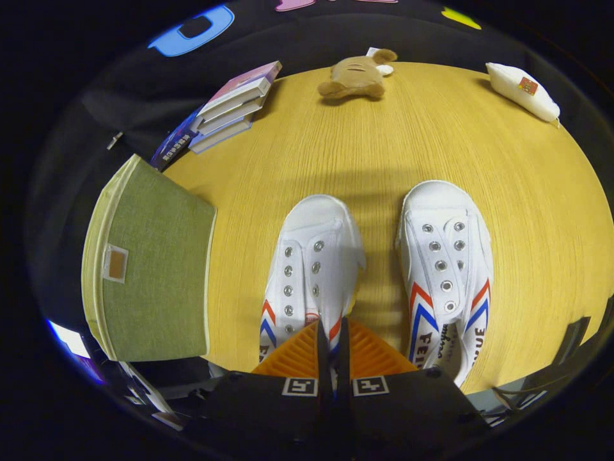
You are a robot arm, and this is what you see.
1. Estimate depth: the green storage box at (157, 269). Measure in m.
0.202 meters
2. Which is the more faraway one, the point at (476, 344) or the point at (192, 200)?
The point at (192, 200)
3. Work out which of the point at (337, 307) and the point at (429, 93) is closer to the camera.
The point at (337, 307)
